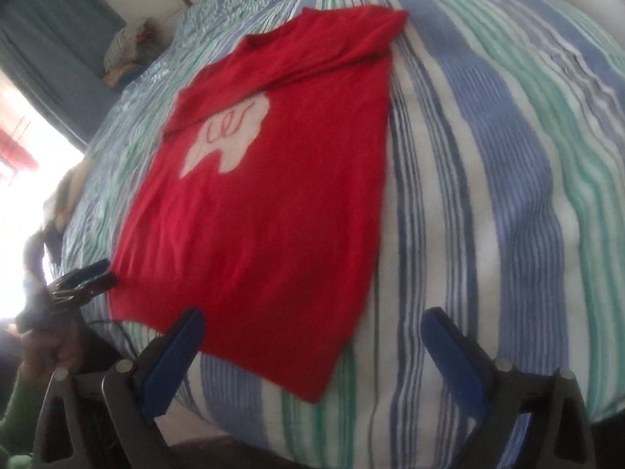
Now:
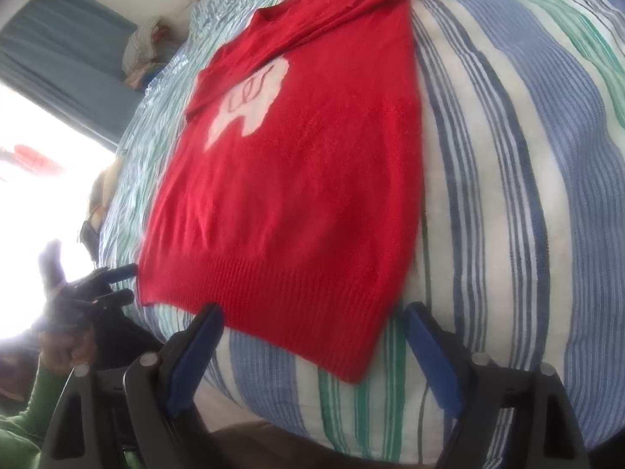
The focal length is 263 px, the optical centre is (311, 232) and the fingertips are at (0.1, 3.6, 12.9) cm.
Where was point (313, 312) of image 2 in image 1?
[278, 342]
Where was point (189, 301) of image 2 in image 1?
[161, 323]
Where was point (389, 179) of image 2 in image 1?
[350, 239]
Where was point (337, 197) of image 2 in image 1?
[304, 248]
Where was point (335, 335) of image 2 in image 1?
[297, 363]
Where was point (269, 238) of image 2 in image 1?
[241, 276]
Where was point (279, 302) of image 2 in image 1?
[248, 331]
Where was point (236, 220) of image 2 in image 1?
[210, 255]
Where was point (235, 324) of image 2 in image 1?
[206, 347]
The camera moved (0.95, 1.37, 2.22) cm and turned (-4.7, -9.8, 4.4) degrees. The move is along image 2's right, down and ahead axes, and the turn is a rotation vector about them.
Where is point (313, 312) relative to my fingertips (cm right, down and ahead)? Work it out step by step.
In image 1: (278, 342)
Lens distortion: too large to triangulate
Depth: about 12.1 cm
Right of the camera = (x - centre x) * depth / focal length = (313 - 311) * 12.1 / 263 = 0.1 cm
Down from the camera = (y - centre y) * depth / focal length = (312 - 232) * 12.1 / 263 = 3.7 cm
From the fingertips = (right, down, depth) - fingertips = (0.1, 3.7, 12.1) - (0.1, 3.6, 12.9) = (0.0, 0.1, -0.8) cm
Is that point where the fingertips would close? yes
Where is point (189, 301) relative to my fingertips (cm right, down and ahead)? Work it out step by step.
In image 1: (161, 323)
Lens distortion: too large to triangulate
Depth: about 17.4 cm
Right of the camera: about -8.9 cm
Down from the camera: about 5.1 cm
From the fingertips = (right, down, depth) - fingertips = (-8.9, 5.1, 17.4) - (0.1, 3.6, 12.9) = (-9.0, 1.5, 4.5) cm
Is that point where the fingertips would close? no
